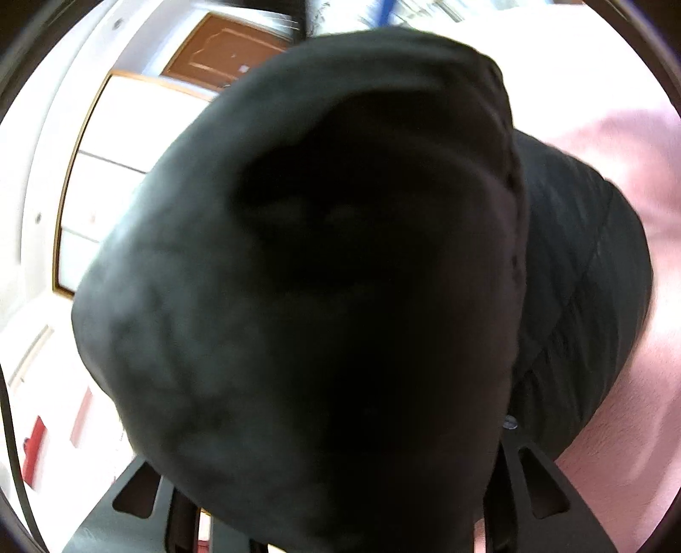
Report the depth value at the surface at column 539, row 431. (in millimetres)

Close to 88 millimetres.

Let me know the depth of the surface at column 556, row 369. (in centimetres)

Around 9.4 centimetres.

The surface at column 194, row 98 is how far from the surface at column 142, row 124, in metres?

They're about 0.472 metres apart.

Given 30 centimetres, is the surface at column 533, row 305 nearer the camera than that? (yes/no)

yes

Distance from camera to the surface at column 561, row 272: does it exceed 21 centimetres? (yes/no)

no

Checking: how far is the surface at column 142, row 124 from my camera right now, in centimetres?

It's about 128.8 centimetres away.

